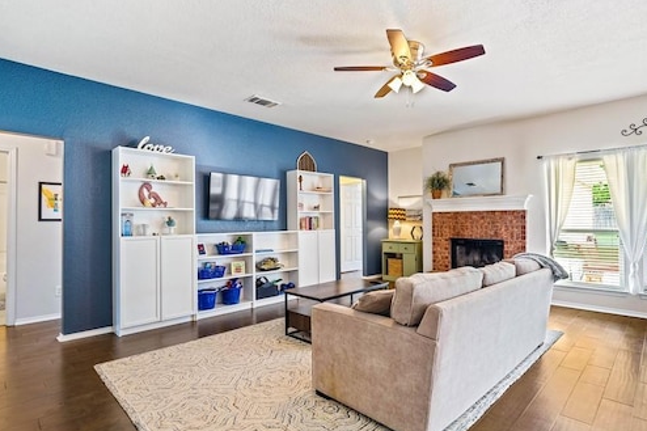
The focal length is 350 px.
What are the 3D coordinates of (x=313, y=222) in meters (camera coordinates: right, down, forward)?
(-0.15, 0.11, 6.21)

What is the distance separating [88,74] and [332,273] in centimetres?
434

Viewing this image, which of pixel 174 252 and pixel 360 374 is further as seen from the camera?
pixel 174 252

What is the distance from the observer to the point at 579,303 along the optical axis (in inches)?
181

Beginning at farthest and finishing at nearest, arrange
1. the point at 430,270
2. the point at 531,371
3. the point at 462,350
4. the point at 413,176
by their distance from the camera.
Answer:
the point at 413,176
the point at 430,270
the point at 531,371
the point at 462,350

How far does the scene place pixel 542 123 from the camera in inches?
193

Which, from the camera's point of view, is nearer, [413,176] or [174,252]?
[174,252]

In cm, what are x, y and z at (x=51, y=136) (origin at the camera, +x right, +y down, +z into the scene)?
(-281, -82, 384)

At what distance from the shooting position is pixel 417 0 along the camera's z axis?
2.39 m

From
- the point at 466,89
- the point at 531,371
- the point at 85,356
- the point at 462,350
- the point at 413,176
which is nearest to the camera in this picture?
the point at 462,350

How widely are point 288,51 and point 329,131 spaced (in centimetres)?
294

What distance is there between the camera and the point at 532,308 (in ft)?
9.47

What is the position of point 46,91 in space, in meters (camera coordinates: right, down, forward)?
(-2.81, -1.27, 3.77)

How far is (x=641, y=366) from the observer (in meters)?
2.77

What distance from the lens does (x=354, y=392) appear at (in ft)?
7.23

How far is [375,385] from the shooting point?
81.4 inches

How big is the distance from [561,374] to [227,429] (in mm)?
2564

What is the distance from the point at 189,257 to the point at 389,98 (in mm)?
3233

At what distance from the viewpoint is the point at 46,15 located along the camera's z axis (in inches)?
109

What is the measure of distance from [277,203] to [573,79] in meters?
4.20

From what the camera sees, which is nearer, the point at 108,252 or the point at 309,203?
the point at 108,252

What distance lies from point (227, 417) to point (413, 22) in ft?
10.2

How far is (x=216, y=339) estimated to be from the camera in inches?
148
